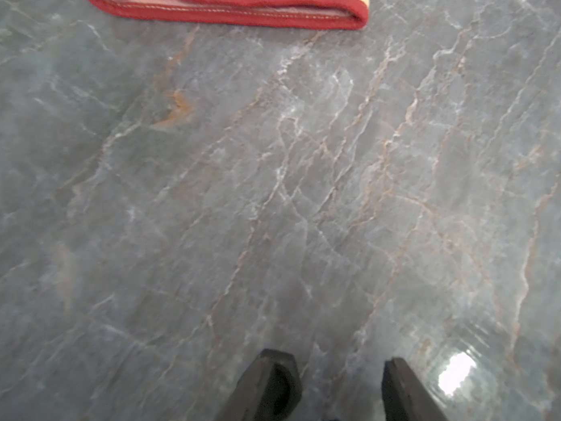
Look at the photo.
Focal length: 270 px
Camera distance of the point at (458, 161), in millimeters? ~119 millimeters
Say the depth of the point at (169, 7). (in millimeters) ~139 millimeters
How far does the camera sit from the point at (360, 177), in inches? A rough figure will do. ~5 inches
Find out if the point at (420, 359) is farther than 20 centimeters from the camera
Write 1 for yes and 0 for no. 0
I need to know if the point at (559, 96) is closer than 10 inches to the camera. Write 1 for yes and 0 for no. 1
